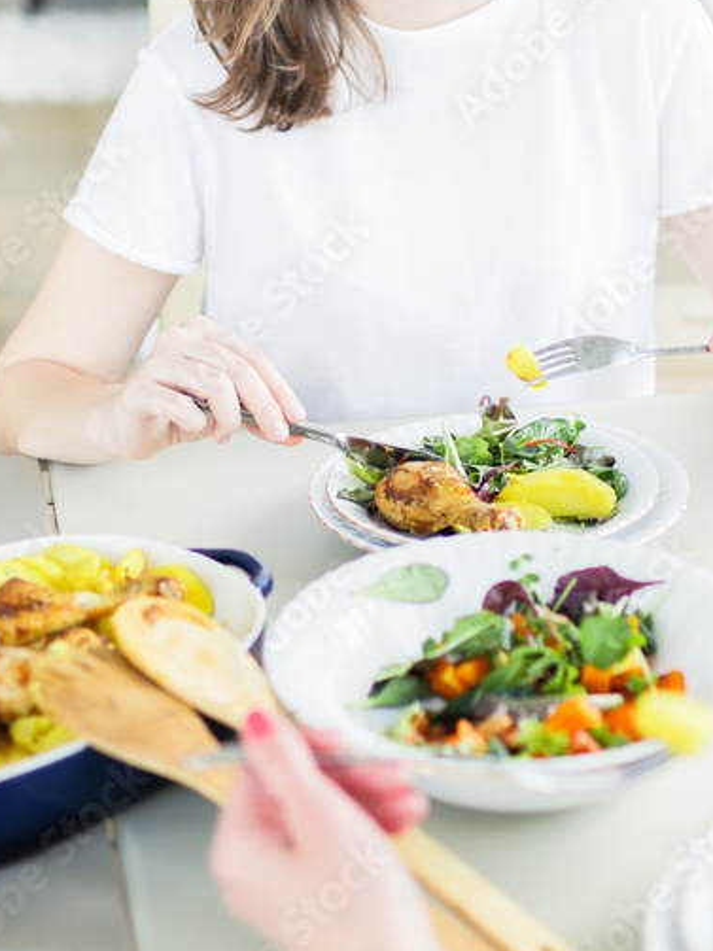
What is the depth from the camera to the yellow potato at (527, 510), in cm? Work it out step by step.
Edge pixels: (494, 502), (553, 519)
Actual size across the view ~ 4.2 cm
Size in pixels = sqrt((553 - 494)**2 + (519 - 502)**2) = 61 px
Focal length ~ 1680 px
Distance from the camera = focal length * actual size / size in pixels = 1680 * 4.2 / 61 = 115.7 cm
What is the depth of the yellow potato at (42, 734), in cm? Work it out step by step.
Edge pixels: (12, 743), (63, 726)
Actual size across the view ~ 2.8 cm
Size in pixels = sqrt((63 - 12)**2 + (743 - 726)**2) = 54 px
Distance from the camera = focal length * actual size / size in pixels = 1680 * 2.8 / 54 = 87.1 cm
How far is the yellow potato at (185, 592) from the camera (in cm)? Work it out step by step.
Edge pixels: (148, 569), (213, 598)
Actual size across the view ~ 4.3 cm
Size in pixels = sqrt((213 - 148)**2 + (598 - 569)**2) = 71 px
Distance from the camera = focal length * actual size / size in pixels = 1680 * 4.3 / 71 = 101.7 cm
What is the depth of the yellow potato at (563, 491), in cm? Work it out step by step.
Edge pixels: (498, 494), (616, 494)
Actual size across the view ~ 8.1 cm
Size in pixels = 616 - 498 = 118 px
Distance from the camera = focal length * actual size / size in pixels = 1680 * 8.1 / 118 = 115.3 cm
